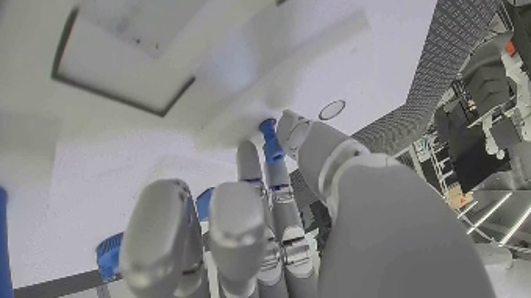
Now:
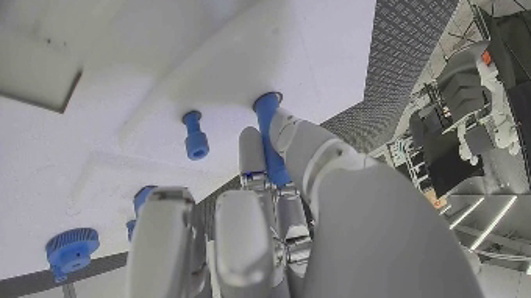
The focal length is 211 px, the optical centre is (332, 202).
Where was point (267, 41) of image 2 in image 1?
[340, 57]
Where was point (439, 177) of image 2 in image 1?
[465, 172]
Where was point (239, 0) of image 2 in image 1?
[325, 22]
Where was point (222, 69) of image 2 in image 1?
[299, 81]
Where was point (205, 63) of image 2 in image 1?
[286, 75]
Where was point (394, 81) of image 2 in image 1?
[432, 85]
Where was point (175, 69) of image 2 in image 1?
[259, 80]
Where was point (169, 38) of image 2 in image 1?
[260, 52]
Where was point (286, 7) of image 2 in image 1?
[360, 28]
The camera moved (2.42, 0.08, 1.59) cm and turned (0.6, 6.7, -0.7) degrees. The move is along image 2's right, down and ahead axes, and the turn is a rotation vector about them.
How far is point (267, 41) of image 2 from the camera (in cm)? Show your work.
Same point in image 1: (340, 57)
Lens distortion: too large to triangulate
Depth by eye ≈ 8.8 cm
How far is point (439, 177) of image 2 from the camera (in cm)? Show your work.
Same point in image 1: (465, 172)
Lens distortion: too large to triangulate
Depth by eye ≈ 247.5 cm
